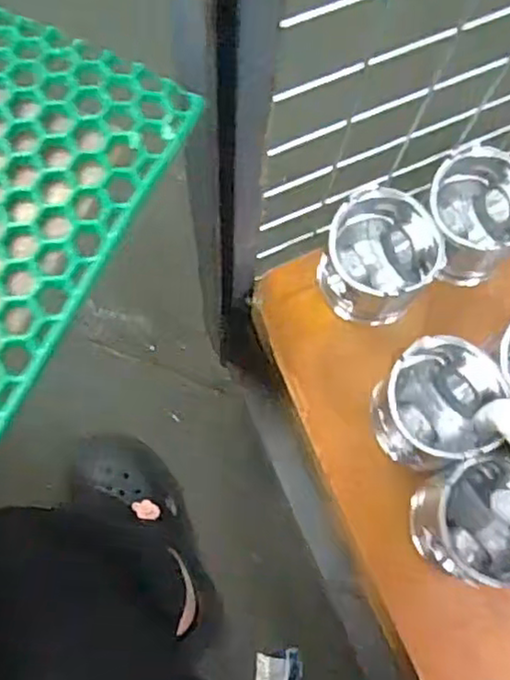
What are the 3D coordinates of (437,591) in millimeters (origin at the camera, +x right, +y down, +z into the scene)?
(145, 199, 549)

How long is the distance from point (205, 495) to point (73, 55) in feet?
2.268

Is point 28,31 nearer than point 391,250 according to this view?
Yes

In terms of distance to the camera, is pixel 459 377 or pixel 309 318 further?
pixel 309 318

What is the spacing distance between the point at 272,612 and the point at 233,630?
0.168ft

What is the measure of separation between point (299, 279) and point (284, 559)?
15.21 inches

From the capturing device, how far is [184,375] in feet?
2.823

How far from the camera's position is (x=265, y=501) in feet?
2.787

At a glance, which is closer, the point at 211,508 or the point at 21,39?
the point at 21,39

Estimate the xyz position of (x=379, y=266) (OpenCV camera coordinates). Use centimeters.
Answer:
(10.9, -6.5, 59.6)

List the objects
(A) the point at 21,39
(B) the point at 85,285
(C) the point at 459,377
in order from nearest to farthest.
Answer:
(B) the point at 85,285 < (A) the point at 21,39 < (C) the point at 459,377

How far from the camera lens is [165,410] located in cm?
85.8

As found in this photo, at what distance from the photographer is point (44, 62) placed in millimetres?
223

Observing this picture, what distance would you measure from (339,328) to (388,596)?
0.740ft

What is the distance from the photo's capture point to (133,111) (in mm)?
221

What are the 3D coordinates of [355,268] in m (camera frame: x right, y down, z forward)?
(0.080, -0.057, 0.544)

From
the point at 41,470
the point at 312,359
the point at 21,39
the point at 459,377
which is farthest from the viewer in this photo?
the point at 41,470

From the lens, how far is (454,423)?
1.845 ft

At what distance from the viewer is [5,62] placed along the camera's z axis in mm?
221

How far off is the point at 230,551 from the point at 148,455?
0.155 meters

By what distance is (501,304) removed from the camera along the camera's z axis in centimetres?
63.2

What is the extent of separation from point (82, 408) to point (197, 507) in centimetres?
18.8

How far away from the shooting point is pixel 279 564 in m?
0.830
